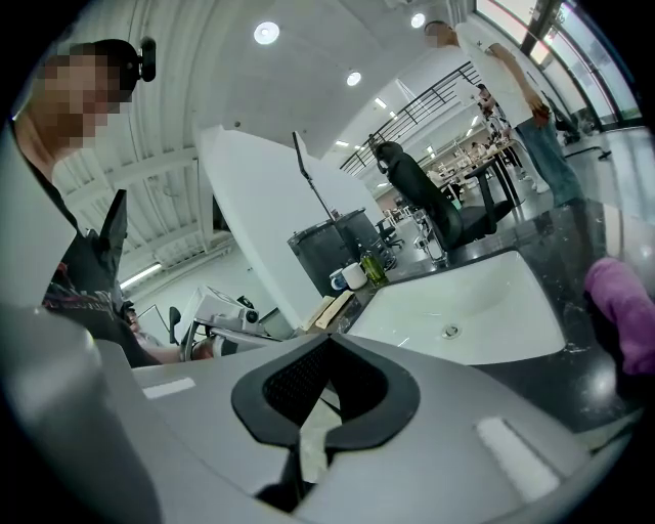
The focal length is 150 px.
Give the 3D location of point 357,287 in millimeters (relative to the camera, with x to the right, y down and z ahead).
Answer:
(120, 127, 643)

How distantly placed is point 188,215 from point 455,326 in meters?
3.49

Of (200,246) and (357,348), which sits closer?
(357,348)

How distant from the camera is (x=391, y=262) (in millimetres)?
2254

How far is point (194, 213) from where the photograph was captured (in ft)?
7.26

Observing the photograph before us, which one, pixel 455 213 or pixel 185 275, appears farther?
pixel 185 275

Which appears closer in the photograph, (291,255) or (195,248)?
(291,255)

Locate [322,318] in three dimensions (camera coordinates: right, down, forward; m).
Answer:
(-0.022, 0.209, 0.503)

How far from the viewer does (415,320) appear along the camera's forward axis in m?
0.30

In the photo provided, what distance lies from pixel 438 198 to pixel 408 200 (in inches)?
11.89

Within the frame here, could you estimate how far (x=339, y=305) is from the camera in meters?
0.55

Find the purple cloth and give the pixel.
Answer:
(624, 299)

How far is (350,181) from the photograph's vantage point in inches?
151.03

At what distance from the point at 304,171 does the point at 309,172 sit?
4.55 inches

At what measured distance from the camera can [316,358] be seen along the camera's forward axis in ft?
0.26

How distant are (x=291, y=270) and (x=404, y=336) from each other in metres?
0.94

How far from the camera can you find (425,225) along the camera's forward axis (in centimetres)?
42.1

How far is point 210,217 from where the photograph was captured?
7.529ft
